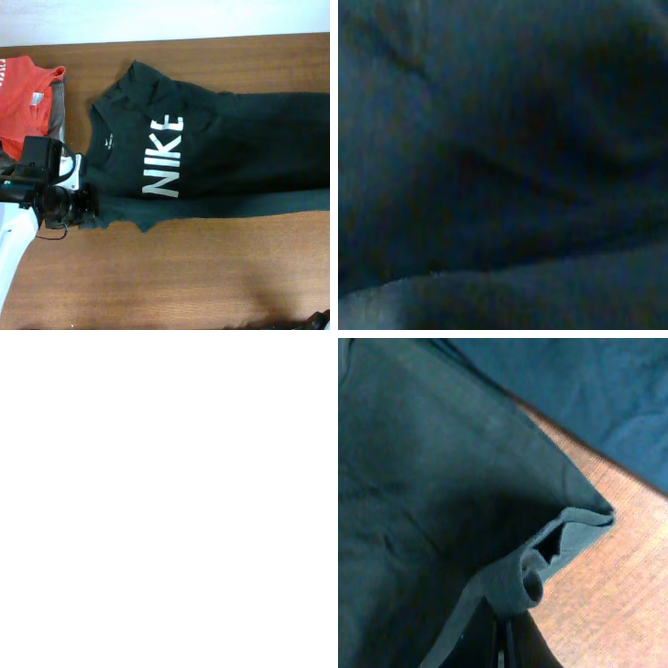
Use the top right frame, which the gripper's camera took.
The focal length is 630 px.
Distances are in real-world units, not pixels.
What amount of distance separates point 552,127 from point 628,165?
0.030 m

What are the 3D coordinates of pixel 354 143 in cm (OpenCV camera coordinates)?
(-4.1, -0.6, 18.3)

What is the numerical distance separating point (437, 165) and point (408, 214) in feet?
0.055

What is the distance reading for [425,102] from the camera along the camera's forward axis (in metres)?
0.187

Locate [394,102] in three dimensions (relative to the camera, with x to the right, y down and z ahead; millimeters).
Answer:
(-30, -17, 185)

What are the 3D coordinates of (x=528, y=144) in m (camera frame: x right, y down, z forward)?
(0.009, -0.006, 0.198)

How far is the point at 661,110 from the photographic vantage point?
210mm

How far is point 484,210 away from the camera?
0.196m

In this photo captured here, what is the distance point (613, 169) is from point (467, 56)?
60 mm

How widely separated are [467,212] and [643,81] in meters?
0.072

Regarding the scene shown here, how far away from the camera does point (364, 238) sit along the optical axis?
186mm

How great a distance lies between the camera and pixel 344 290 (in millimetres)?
184

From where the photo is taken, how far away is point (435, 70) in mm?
186

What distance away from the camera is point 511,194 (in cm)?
19.8

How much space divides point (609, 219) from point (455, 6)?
0.267ft

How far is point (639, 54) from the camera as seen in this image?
0.669ft

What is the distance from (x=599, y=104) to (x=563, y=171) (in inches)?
0.97

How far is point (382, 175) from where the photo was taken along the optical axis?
18.6 centimetres
